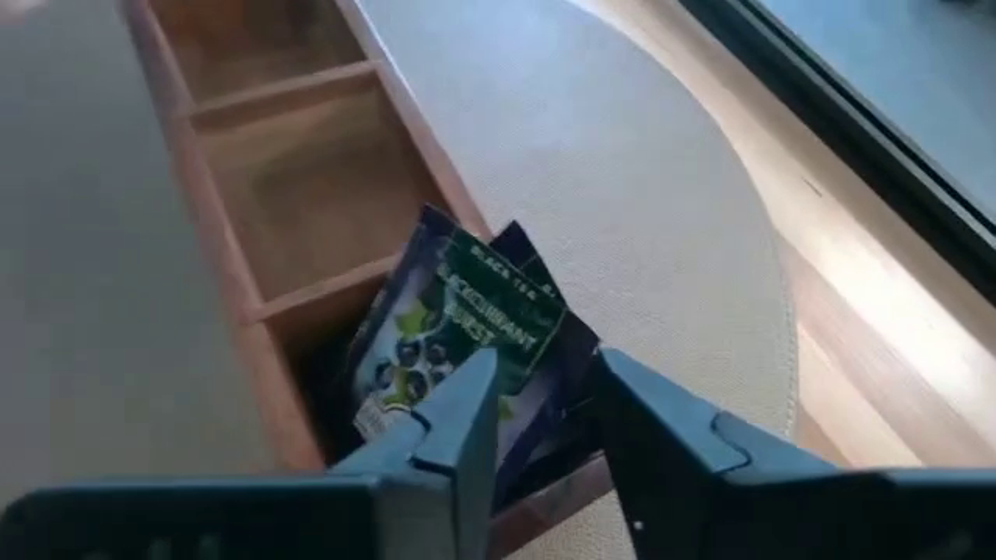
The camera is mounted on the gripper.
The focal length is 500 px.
The black packet seen at (452, 318): lateral and vertical shift needed to align the TCP? [inches] Answer in JSON. Positive means right and down. -> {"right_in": -1.0, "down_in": -0.2}
How far must the jaws travel forward to reach the level of the black packet seen at (452, 318)? [inches] Answer in JSON. -> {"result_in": 0.6}
